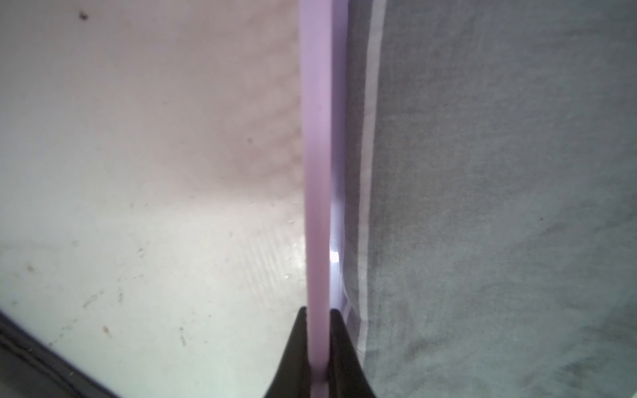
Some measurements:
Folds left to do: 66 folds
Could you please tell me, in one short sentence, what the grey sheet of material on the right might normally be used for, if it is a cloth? If it is a cloth, it would normally be used for wiping, drying or covering things.
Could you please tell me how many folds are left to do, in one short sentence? There are 66 folds left to do.
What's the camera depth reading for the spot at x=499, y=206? 10.8 cm
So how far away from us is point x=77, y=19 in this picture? 10.8 cm
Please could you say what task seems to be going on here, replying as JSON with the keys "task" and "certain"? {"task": "possibly handling or folding a grey, cloth-like sheet", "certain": false}
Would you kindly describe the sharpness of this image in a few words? Soft and somewhat blurry.
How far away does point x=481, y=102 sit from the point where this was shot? 9.6 cm
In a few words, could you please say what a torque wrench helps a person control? How tightly a fastener is turned.
